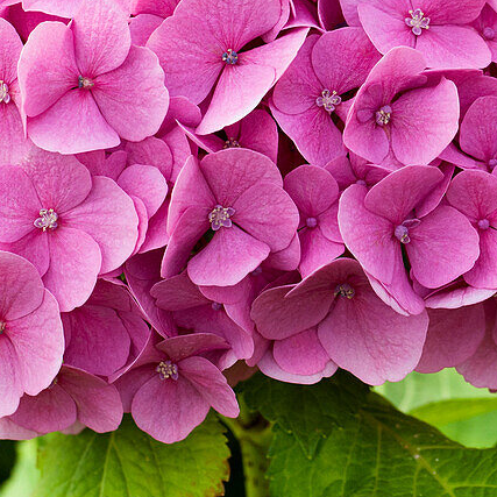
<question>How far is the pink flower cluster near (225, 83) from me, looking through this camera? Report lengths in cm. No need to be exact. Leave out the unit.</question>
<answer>29</answer>
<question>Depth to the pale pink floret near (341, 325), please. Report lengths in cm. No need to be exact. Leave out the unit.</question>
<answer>30</answer>
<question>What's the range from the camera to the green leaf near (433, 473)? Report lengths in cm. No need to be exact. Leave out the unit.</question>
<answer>32</answer>
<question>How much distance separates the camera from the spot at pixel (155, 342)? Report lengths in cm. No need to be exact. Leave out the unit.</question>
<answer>30</answer>
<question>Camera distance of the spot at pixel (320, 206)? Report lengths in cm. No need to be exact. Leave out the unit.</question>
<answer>29</answer>
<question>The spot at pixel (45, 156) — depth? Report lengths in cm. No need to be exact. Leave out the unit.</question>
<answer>29</answer>
